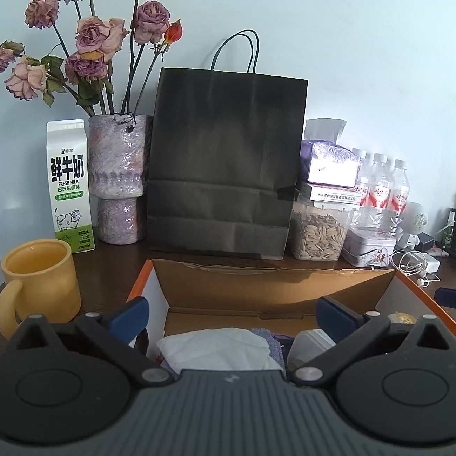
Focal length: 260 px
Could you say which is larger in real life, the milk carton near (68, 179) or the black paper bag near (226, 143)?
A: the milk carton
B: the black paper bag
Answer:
B
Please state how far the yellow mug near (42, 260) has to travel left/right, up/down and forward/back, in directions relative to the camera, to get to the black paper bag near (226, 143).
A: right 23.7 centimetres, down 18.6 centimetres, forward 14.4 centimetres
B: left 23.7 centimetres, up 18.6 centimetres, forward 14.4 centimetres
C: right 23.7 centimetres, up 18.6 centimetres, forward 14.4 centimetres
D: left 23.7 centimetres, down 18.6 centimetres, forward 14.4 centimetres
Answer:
C
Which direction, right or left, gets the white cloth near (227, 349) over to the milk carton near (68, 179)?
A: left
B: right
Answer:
A
